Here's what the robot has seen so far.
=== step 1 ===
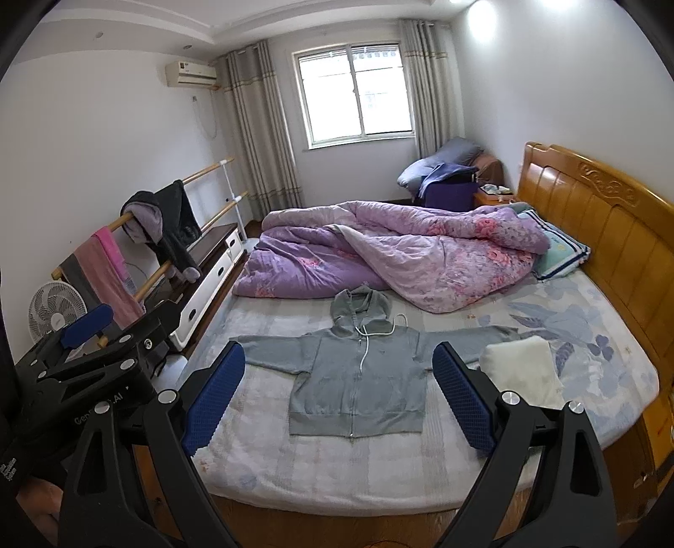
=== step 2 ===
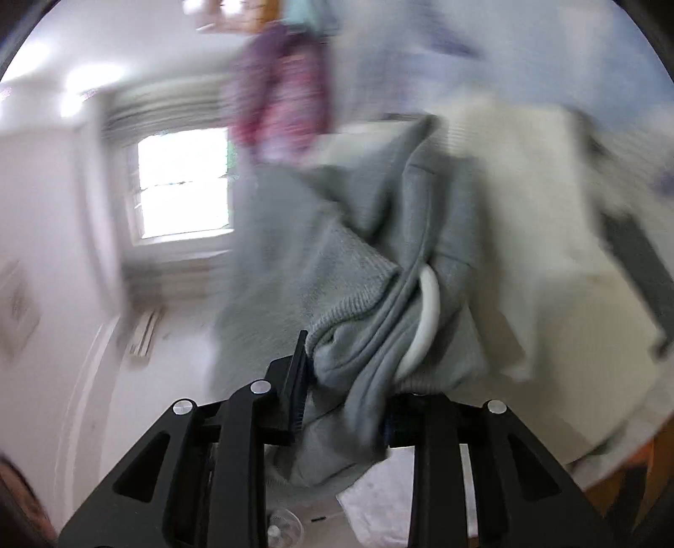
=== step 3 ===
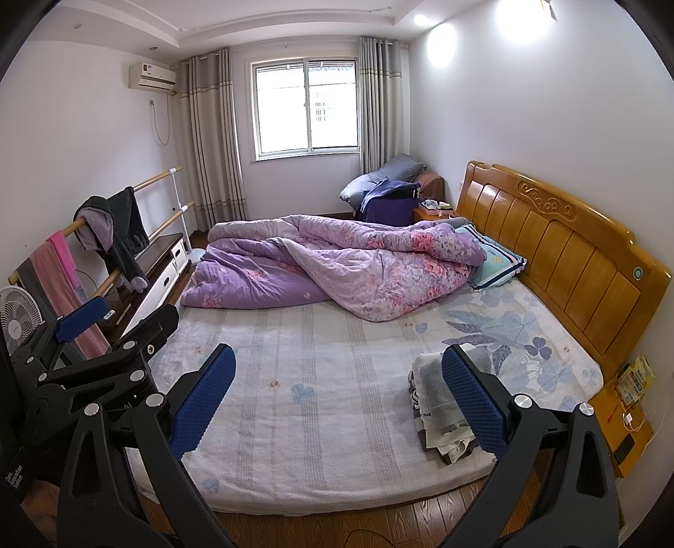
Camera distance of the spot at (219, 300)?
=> ~1.20 m
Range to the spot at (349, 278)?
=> ~1.21 m
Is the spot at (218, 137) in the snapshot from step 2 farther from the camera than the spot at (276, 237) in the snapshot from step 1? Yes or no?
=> Yes
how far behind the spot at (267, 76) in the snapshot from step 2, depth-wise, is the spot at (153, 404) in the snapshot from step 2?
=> ~1.46 m
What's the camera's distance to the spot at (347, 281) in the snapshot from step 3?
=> ~1.20 m
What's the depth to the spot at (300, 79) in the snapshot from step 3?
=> ~2.55 m
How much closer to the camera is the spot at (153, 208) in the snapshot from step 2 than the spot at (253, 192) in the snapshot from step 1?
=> 0.70 m
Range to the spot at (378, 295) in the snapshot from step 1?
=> ~1.17 m
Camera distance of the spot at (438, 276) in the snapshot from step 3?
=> ~1.17 m
